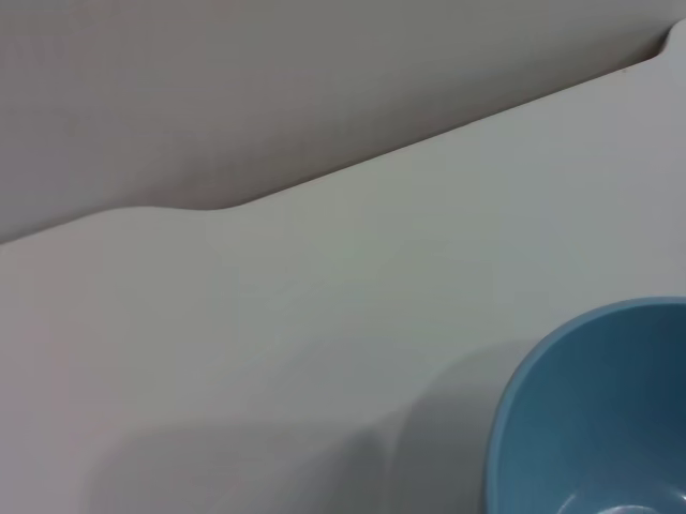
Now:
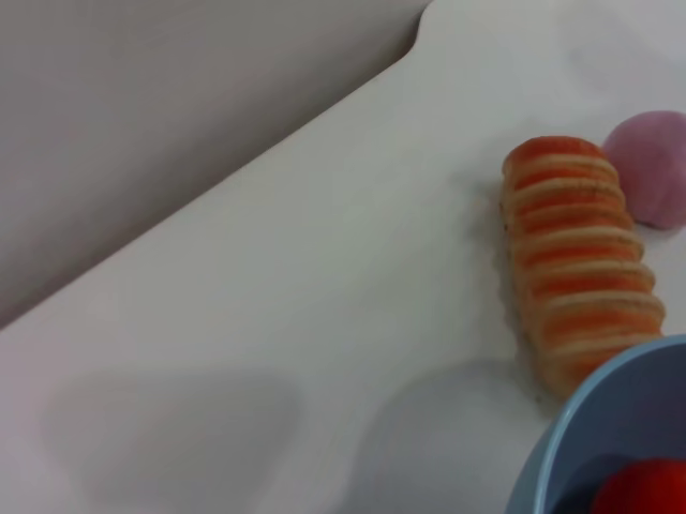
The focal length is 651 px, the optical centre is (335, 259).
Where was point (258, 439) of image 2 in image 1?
[489, 341]
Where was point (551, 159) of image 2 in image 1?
out of view
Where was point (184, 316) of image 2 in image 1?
[424, 223]
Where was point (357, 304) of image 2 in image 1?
[596, 251]
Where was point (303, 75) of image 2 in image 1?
[556, 51]
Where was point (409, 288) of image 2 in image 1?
[652, 249]
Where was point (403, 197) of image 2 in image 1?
[648, 170]
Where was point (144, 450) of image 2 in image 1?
[378, 322]
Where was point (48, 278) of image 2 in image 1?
[295, 177]
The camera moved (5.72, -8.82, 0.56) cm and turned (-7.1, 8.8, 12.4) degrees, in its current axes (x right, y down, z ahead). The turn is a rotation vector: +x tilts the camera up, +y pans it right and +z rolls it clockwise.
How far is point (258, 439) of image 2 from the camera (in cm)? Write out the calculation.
In image 1: (489, 341)
Lens distortion: small
With the camera's turn undone = (489, 341) rotated by (7.1, -8.8, -12.4) degrees = (391, 236)
Disparity in y = 236 - 439 = -203 px
Pixels from centre = 236 - 259 = -23 px
Depth = (focal length * move down - pixels from centre * move ahead) / disparity = (651 * (-8.82) - (-23) * 0.56) / (-203) = (-5741.82 - (-12.88)) / (-203) = -5728.94 / (-203) = 28.2 cm
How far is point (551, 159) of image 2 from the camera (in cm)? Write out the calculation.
In image 1: out of view, so can't triangulate
Depth by eye ~ 33.4 cm
